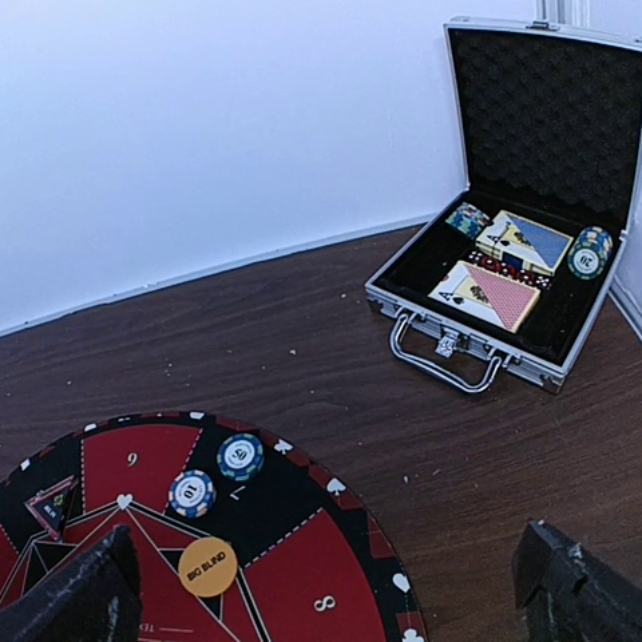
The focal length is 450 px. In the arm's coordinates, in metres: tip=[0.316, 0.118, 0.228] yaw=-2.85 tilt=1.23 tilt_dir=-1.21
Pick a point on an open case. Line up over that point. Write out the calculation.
Open case: at (518, 268)
Going straight down, the gripper lands at: (406, 640)
Gap right in the image ≈ 0.154 m
Gap up in the image ≈ 0.313 m
Image right, in the arm's axes = (cos(yaw), sin(yaw)) = (cos(-2.85), sin(-2.85)) = (-0.958, -0.287)
Image up, in the arm's axes = (-sin(yaw), cos(yaw)) = (0.287, -0.958)
Move = gap right × image right + gap up × image up = 0.154 × (-0.958, -0.287) + 0.313 × (0.287, -0.958) = (-0.058, -0.344) m
Target = tip + move = (0.316, 0.118) + (-0.058, -0.344) = (0.258, -0.226) m
Distance to move = √((-0.058)² + (-0.344)²) = 0.349 m
Lined up already (within 0.02 m)? 0.349 ≥ 0.02, so no
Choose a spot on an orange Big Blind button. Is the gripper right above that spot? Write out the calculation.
Orange Big Blind button: at (209, 567)
Going straight down, the gripper lands at: (406, 640)
Gap right in the image ≈ -0.139 m
Gap up in the image ≈ 0.058 m
Image right, in the arm's axes = (cos(yaw), sin(yaw)) = (cos(-2.85), sin(-2.85)) = (-0.958, -0.287)
Image up, in the arm's axes = (-sin(yaw), cos(yaw)) = (0.287, -0.958)
Move = gap right × image right + gap up × image up = -0.139 × (-0.958, -0.287) + 0.058 × (0.287, -0.958) = (0.150, -0.016) m
Target = tip + move = (0.316, 0.118) + (0.150, -0.016) = (0.466, 0.102) m
Distance to move = √(0.150² + (-0.016)²) = 0.151 m
Lined up (within 0.02 m)? 0.151 ≥ 0.02, so no
